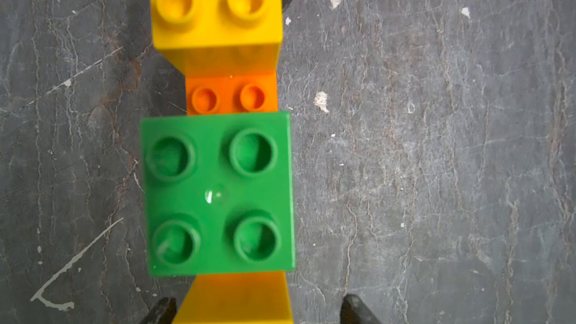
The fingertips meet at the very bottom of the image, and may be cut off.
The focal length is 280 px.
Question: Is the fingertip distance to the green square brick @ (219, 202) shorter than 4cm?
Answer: Nope

